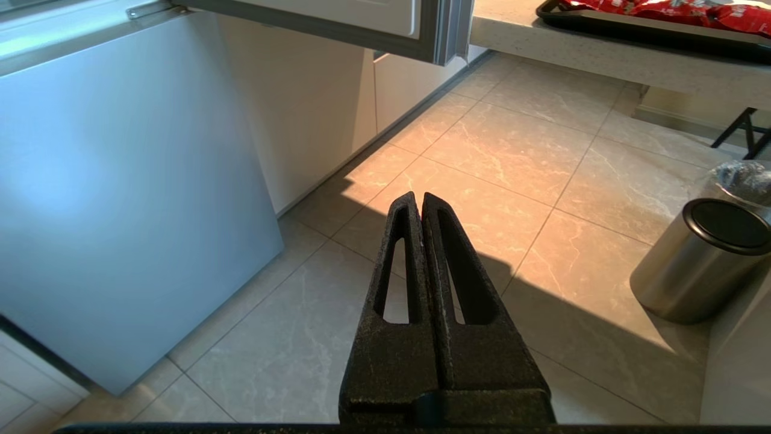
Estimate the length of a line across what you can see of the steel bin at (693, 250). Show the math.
Real size ≈ 25.2 cm
Opposite edges: (670, 224), (731, 293)
Size in the image = √((731 - 670)² + (293 - 224)²) = 92 px
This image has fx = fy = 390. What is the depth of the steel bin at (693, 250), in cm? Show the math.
Depth = focal length · real size / size in the image = 390 · 25.2 / 92 = 106.8 cm
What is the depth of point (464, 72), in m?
2.306
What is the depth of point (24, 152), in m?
0.651
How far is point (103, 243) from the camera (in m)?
0.824
